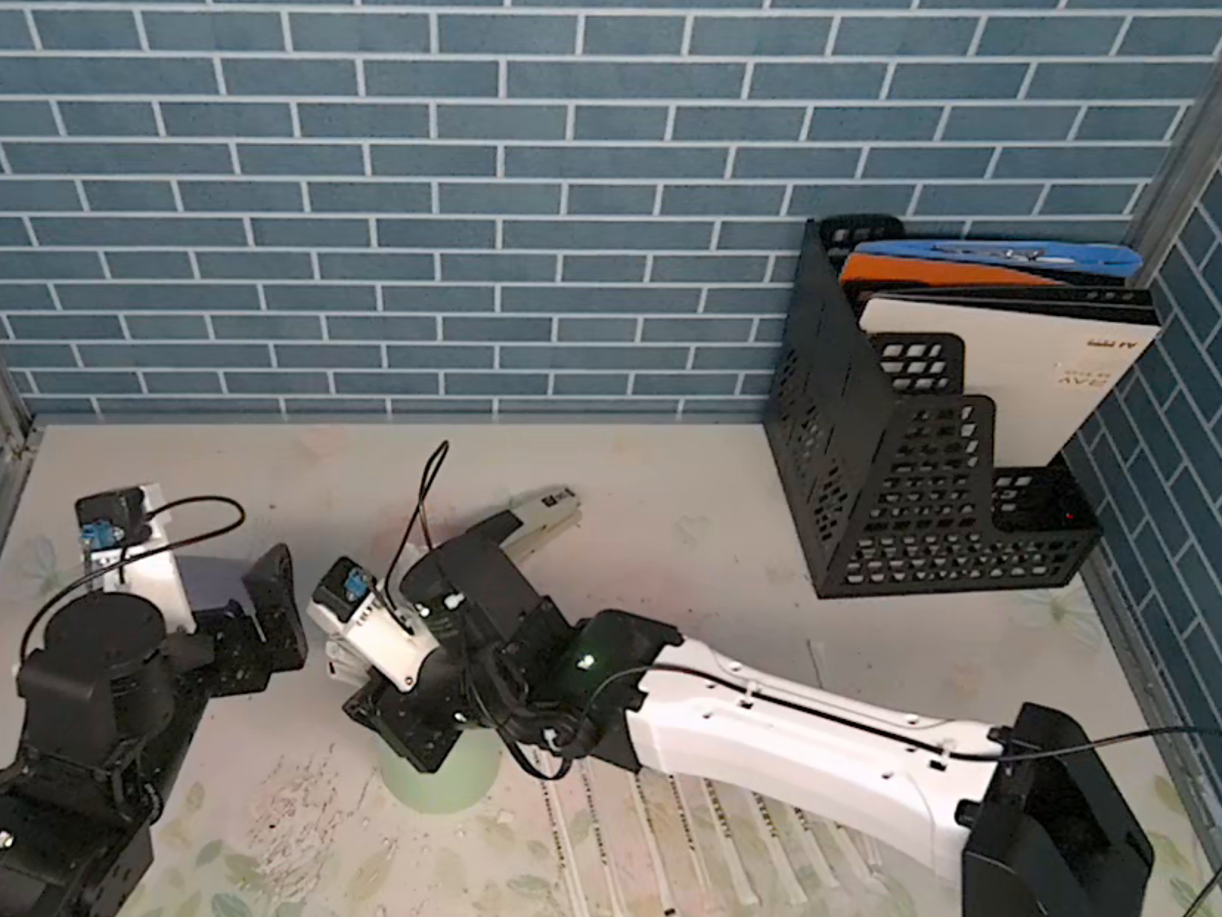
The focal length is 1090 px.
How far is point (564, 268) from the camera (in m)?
1.116
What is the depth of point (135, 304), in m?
1.157
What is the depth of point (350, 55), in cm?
94.6
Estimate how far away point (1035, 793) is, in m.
0.530
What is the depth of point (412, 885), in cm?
89.8
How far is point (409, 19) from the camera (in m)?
0.919
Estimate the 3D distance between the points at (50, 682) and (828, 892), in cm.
66.0
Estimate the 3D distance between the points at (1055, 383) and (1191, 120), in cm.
27.6
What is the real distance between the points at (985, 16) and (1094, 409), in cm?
36.0
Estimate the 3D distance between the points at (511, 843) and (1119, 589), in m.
0.719
